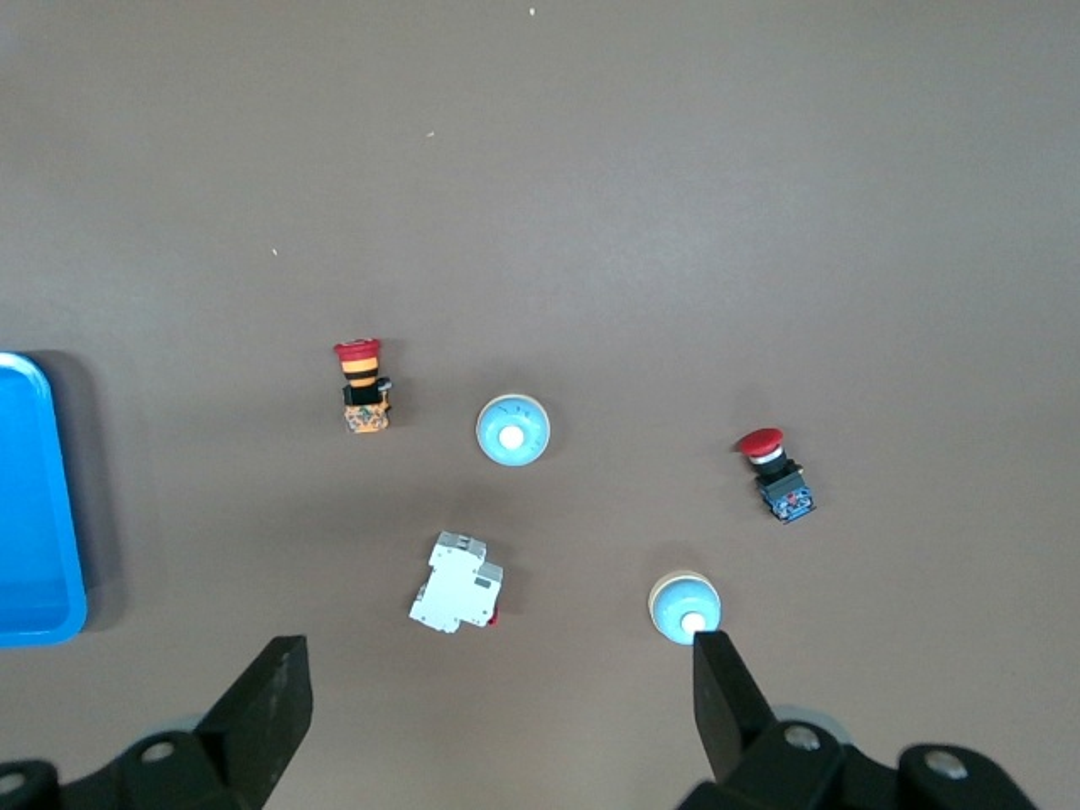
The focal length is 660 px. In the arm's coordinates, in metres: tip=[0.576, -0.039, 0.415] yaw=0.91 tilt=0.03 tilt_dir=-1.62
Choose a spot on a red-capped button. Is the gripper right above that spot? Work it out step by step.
Red-capped button: at (763, 442)
Spot straight below the gripper: (539, 414)
Error right in the image ~ 0.191 m
Error up in the image ~ -0.025 m
Image right, in the arm's axes = (cos(yaw), sin(yaw)) = (cos(0.91), sin(0.91)) = (0.614, 0.790)
Image up, in the arm's axes = (-sin(yaw), cos(yaw)) = (-0.790, 0.614)
Move = error right * image right + error up * image up = 0.191 * (0.614, 0.790) + (-0.025) * (-0.790, 0.614) = (0.137, 0.136) m
Goal = tip + move = (0.576, -0.039) + (0.137, 0.136) = (0.713, 0.097) m
Distance to move = sqrt(0.137**2 + 0.136**2) = 0.193 m
Lined up (within 0.02 m)? 0.193 >= 0.02, so no
